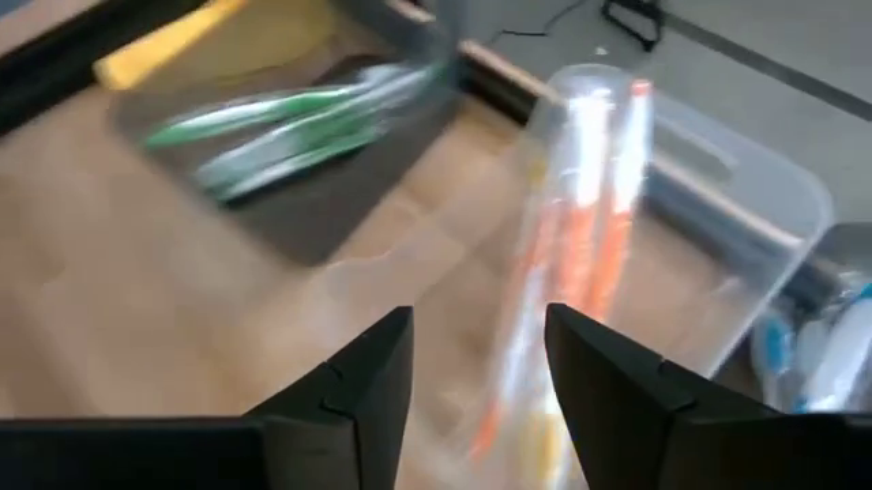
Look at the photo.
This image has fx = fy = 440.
In image terms, to be aligned with the gripper, the wrapped orange toothbrush near (579,259) must travel to the left.
The side of the image the wrapped orange toothbrush near (579,259) must move toward to reach the dark bin near (341,204) is the left.
toward the dark bin near (341,204), the camera-relative depth direction for the wrapped orange toothbrush near (579,259): farther
